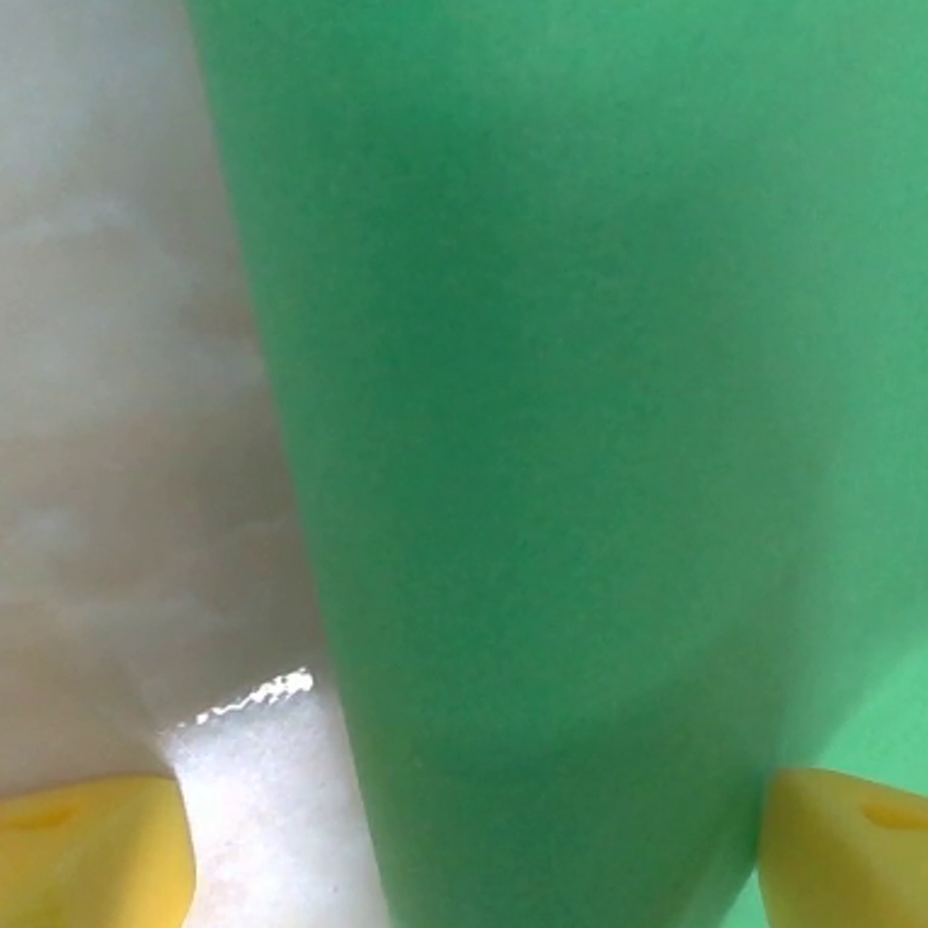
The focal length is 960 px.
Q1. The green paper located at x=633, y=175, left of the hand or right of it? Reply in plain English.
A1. That's right.

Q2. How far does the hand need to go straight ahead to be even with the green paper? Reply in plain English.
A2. About 0.5 inches along the axis.

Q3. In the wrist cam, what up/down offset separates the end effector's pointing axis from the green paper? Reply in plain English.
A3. Just 2.3 inches up.

